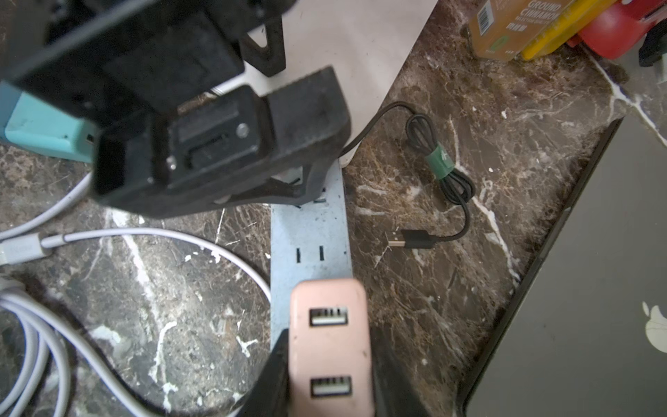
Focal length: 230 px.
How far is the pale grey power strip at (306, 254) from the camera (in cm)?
12.2
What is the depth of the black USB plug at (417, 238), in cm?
16.4
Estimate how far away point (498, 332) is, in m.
0.168
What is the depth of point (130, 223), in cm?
15.1
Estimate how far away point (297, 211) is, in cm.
13.0
